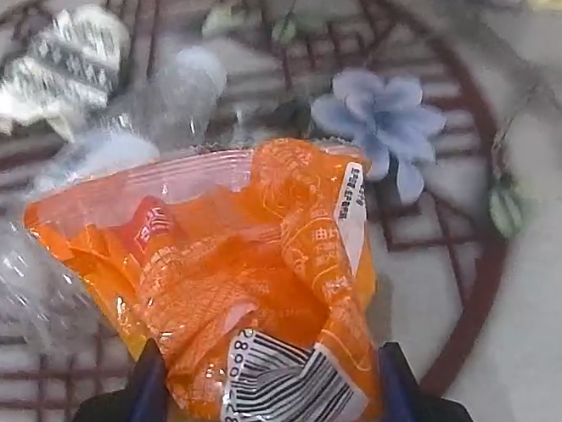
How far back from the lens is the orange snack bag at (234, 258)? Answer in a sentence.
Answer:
The distance from the camera to the orange snack bag at (234, 258) is 12.3 centimetres.
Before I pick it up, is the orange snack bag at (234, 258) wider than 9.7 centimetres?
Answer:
No
